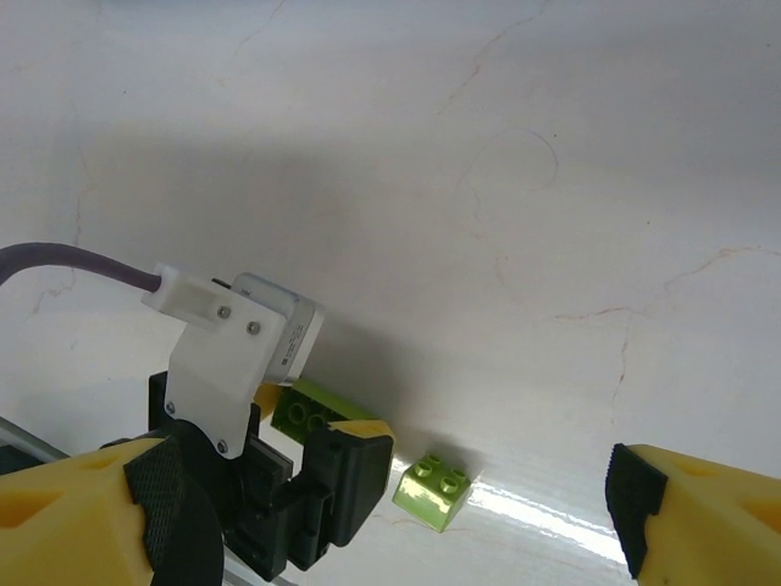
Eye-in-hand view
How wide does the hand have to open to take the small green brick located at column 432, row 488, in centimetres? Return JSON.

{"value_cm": 3.3}

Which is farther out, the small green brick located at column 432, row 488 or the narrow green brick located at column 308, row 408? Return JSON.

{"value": "narrow green brick"}

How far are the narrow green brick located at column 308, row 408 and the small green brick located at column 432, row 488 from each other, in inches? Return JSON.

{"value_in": 3.6}

